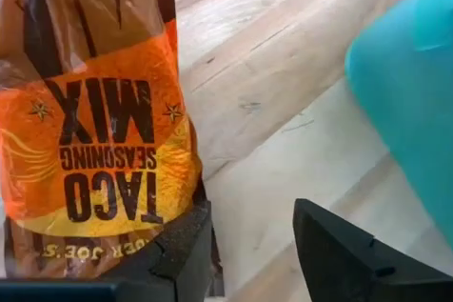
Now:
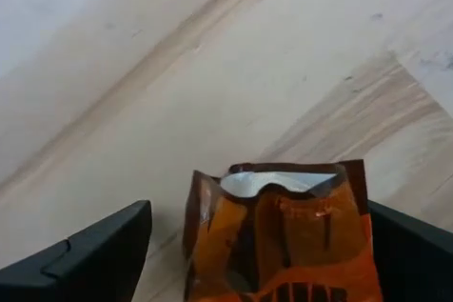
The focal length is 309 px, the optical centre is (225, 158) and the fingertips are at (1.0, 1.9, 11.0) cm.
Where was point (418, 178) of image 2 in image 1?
[243, 33]
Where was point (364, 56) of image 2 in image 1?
out of view
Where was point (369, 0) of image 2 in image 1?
out of view
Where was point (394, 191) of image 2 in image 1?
[219, 41]
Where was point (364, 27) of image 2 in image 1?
out of view
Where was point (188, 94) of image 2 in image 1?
out of view
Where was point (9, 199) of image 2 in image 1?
out of view
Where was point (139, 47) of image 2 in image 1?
out of view
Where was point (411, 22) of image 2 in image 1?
out of view
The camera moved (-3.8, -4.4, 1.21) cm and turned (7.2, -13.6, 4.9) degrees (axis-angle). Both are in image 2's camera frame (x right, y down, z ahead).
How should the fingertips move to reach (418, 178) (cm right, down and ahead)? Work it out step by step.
In image 1: (243, 33)
Lens distortion: small
Corrected for the turn = (243, 33) rotated by (-7.2, 13.6, -4.9) degrees = (307, 68)
Disparity in x = 307 - 418 = -111 px
Pixels from centre = 307 - 225 = 82 px
Depth = (focal length * move right - pixels from centre * move ahead) / disparity = (309 * (-3.8) - 82 * 1.21) / (-111) = (-1174.2 - 99.22) / (-111) = -1273.42 / (-111) = 11.5 cm
Right of the camera = (x - centre x) * depth / focal length = (418 - 225) * 11.5 / 309 = 7.2 cm
Down from the camera = (y - centre y) * depth / focal length = (178 - 158) * 11.5 / 309 = 0.7 cm
From the fingertips = (right, down, depth) - fingertips = (7.2, 0.7, 11.5) - (1.0, 1.9, 11.0) = (6.2, -1.2, 0.5) cm
If I closed now, would that point be between the fingertips? no
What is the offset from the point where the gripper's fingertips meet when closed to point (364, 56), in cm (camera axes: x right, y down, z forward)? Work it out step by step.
In image 1: out of view, so can't triangulate
Estimated depth: about 11.6 cm
Right of the camera = (x - centre x) * depth / focal length = (364 - 225) * 11.6 / 309 = 5.2 cm
Down from the camera = (y - centre y) * depth / focal length = (56 - 158) * 11.6 / 309 = -3.8 cm
From the fingertips = (right, down, depth) - fingertips = (5.2, -3.8, 11.6) - (1.0, 1.9, 11.0) = (4.2, -5.7, 0.6) cm
If I closed now, would that point be between the fingertips? no
